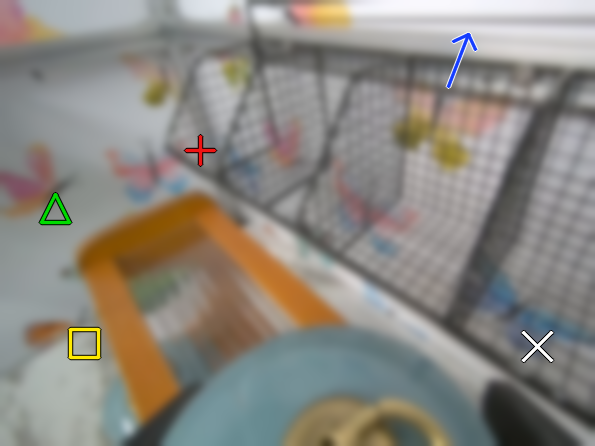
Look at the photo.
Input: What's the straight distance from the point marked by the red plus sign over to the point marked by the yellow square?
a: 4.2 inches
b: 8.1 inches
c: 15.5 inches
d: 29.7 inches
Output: c
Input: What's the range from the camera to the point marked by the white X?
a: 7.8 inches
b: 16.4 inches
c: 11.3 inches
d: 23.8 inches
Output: c
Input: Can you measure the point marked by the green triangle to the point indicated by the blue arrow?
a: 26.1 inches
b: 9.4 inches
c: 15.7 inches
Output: a
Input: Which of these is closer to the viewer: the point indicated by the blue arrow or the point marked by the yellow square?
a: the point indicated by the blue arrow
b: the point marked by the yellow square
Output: a
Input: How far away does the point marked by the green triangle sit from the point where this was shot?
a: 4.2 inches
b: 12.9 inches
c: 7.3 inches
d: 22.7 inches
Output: d
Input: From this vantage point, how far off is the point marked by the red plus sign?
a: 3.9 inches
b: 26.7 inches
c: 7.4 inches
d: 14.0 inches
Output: b
